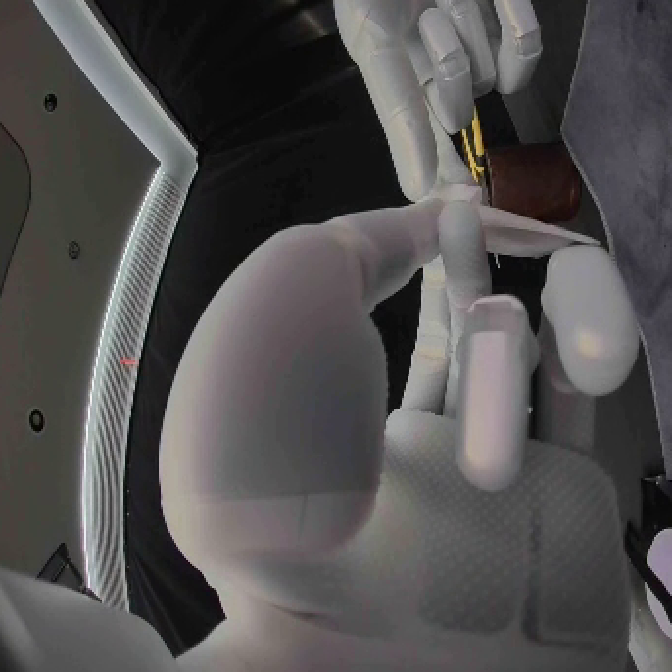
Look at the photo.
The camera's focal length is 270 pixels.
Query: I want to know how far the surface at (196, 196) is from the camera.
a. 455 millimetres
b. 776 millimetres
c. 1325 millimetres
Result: c
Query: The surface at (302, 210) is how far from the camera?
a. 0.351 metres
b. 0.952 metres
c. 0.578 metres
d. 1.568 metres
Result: b
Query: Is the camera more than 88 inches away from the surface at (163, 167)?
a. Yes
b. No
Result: b
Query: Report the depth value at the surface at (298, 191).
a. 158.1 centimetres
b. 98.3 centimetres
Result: b
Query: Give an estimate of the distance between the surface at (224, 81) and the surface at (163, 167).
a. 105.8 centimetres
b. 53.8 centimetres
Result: b
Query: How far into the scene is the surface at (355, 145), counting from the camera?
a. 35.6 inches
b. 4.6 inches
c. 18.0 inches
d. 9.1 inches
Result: a
